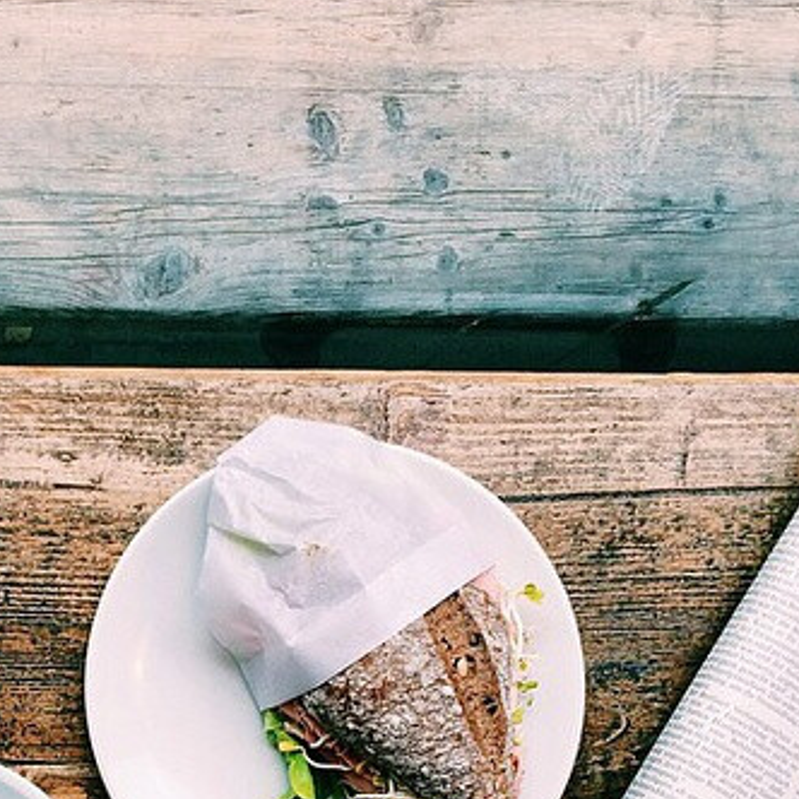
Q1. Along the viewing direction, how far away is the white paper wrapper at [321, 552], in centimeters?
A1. 78.0

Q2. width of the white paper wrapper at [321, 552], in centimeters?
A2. 10.5

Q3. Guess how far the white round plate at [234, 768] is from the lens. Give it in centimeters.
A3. 79.9

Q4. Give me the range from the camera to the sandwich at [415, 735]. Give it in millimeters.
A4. 777

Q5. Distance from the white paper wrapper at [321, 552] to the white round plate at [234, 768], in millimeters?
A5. 96

